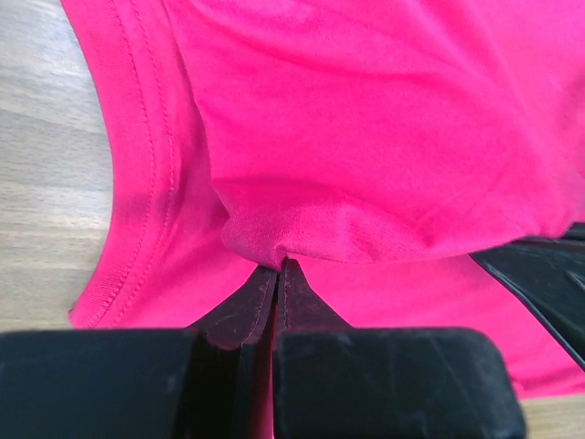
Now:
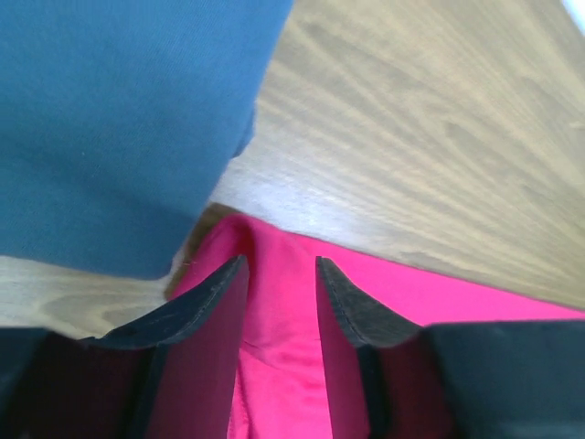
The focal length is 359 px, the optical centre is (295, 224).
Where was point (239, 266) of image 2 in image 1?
on the gripper
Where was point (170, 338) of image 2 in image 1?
on the gripper
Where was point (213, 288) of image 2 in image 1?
on the gripper
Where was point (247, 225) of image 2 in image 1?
moved
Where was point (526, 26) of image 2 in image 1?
out of view
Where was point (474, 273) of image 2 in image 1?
out of view
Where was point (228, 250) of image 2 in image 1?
moved
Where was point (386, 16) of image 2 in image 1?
out of view
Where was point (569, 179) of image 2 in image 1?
out of view
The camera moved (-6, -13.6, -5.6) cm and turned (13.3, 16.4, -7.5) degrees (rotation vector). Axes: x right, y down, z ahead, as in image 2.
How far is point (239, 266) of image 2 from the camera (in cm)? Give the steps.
In image 1: it moves with the camera, so can't triangulate
Depth by eye ≈ 13.3 cm
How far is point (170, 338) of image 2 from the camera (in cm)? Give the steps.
In image 1: it moves with the camera, so can't triangulate
Depth by eye ≈ 6.8 cm
